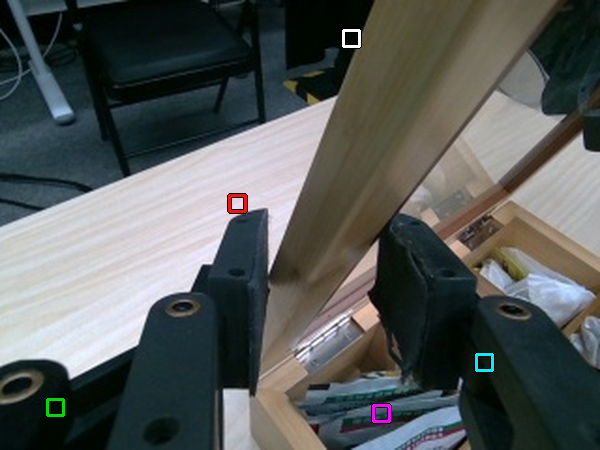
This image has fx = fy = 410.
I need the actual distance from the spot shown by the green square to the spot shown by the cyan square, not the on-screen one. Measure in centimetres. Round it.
approx. 6 cm

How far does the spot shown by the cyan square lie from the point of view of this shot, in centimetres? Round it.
approx. 7 cm

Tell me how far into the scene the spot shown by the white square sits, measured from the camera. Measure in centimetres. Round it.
approx. 153 cm

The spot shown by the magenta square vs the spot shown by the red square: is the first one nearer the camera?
yes

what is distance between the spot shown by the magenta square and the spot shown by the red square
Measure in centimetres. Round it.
approx. 24 cm

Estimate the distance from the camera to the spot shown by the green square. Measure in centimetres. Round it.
approx. 5 cm

